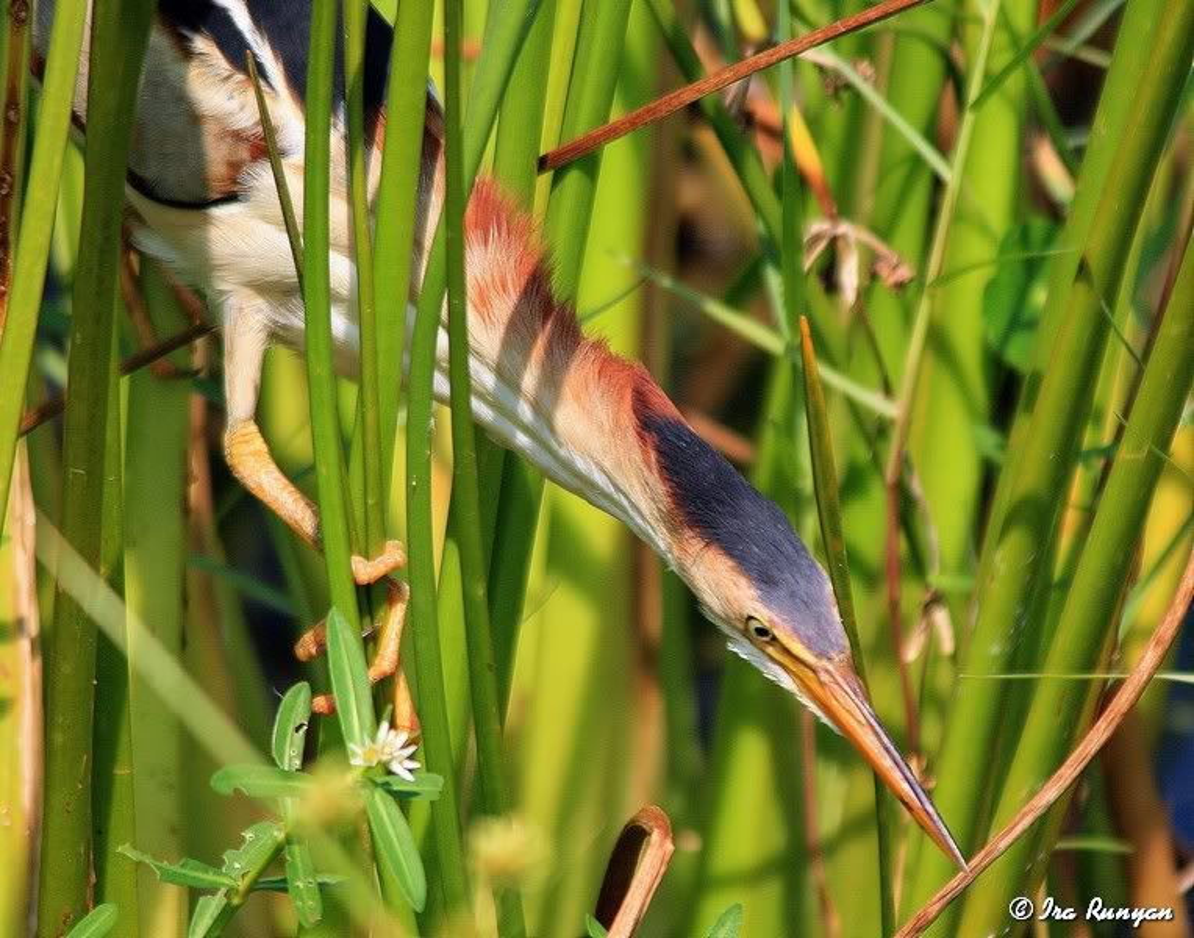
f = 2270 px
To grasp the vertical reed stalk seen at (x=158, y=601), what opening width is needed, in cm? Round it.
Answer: 1 centimeter
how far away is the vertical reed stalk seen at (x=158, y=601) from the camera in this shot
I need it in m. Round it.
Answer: 0.43 meters
